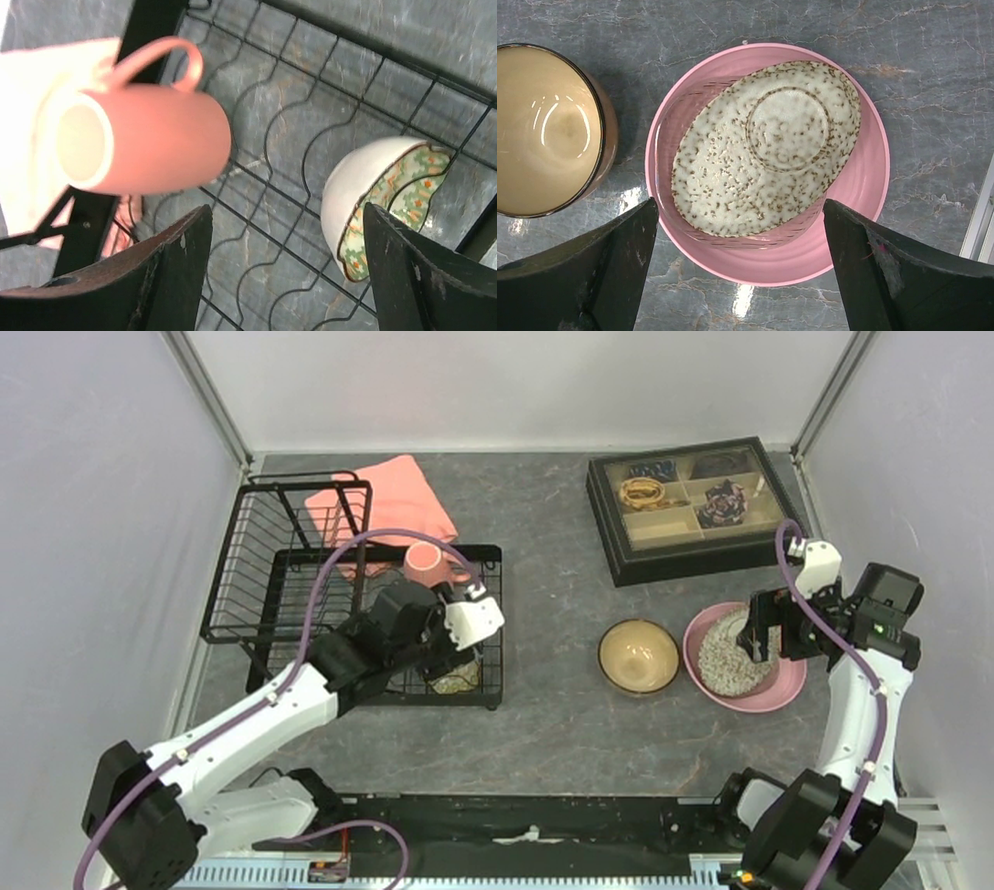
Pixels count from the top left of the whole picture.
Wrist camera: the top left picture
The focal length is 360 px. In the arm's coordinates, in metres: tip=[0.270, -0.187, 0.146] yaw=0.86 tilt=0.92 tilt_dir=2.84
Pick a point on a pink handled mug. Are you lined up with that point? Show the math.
Pink handled mug: pixel (144, 140)
Where the gripper would land if lowered vertically: (335, 195)
Offset right in the image ≈ -0.110 m
Offset up in the image ≈ 0.032 m
Image right, in the arm's axes = (cos(yaw), sin(yaw)) = (cos(0.86), sin(0.86)) = (0.652, 0.758)
Image up, in the arm's axes = (-sin(yaw), cos(yaw)) = (-0.758, 0.652)
Move = offset right × image right + offset up × image up = -0.110 × (0.652, 0.758) + 0.032 × (-0.758, 0.652) = (-0.096, -0.063) m
New position = tip + move = (0.270, -0.187) + (-0.096, -0.063) = (0.174, -0.250) m
Length of the move = √((-0.096)² + (-0.063)²) = 0.115 m
Lined up (within 0.02 m)? 0.115 ≥ 0.02, so no
